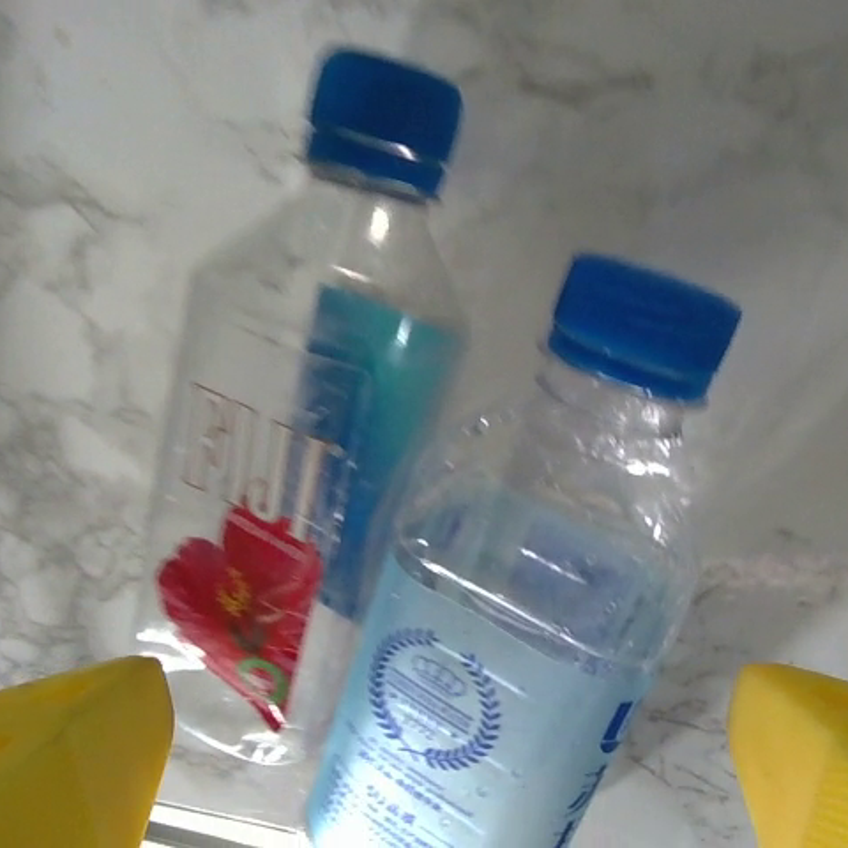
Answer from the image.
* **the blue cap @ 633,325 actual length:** 1.2 inches
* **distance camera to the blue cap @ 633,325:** 4.5 inches
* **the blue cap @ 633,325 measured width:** 0.7 inches
